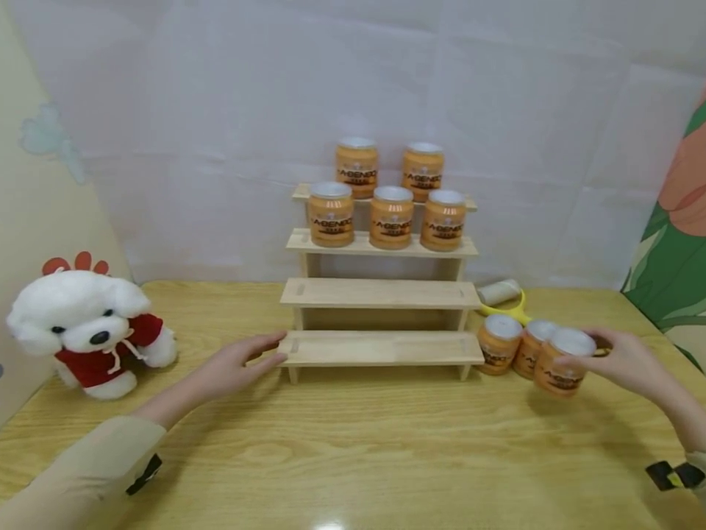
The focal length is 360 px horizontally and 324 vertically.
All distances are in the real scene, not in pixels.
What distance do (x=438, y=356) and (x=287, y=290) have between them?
0.814 ft

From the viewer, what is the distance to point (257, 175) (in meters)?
0.653

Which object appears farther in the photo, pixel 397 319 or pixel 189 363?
pixel 397 319

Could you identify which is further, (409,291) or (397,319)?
(397,319)

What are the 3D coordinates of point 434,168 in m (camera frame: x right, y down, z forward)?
(0.127, -0.166, 0.546)

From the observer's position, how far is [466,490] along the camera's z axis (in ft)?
1.323

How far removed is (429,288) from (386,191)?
7.05 inches

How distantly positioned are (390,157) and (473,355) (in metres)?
0.380

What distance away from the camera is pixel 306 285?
567mm

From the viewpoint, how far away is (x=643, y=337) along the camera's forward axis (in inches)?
23.88

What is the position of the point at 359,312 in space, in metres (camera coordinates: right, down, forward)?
(0.013, 0.098, 0.676)

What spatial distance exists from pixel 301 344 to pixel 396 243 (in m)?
0.213

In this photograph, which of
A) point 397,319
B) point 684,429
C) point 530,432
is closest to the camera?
point 684,429

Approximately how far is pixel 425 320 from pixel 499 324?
0.534 ft

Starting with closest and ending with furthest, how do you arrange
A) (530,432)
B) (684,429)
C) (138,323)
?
(684,429)
(530,432)
(138,323)

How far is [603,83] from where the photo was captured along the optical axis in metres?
0.531

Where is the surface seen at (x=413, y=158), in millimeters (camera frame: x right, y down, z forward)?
(94, -183, 550)

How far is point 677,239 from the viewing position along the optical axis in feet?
1.950

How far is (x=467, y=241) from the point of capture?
590 mm

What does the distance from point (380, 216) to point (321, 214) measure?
8.4 centimetres

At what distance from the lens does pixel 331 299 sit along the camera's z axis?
0.542m

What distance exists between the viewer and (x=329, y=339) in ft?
1.784

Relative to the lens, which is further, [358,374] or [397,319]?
[397,319]
